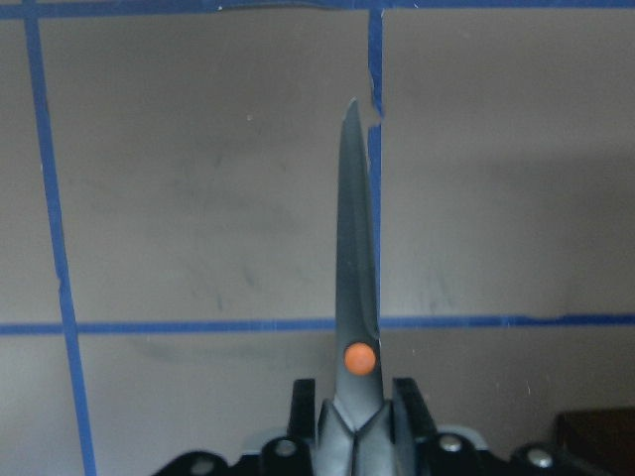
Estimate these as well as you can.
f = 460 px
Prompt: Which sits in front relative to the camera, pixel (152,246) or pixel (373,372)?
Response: pixel (373,372)

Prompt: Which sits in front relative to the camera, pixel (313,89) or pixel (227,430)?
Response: pixel (313,89)

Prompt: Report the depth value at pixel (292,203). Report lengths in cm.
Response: 34.5

